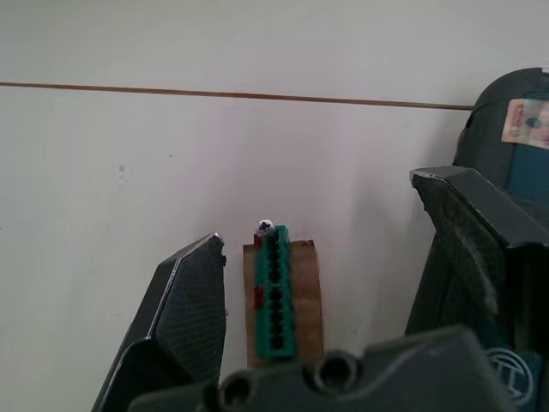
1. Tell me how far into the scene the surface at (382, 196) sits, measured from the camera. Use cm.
Close to 11.9 cm.
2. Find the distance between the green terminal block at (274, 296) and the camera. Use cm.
Approximately 9.8 cm.
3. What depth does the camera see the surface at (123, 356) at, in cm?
Depth: 6.1 cm.
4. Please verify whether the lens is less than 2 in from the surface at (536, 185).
no
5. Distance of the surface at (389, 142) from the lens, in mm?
Approximately 131 mm.
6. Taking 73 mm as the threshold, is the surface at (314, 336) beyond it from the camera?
yes
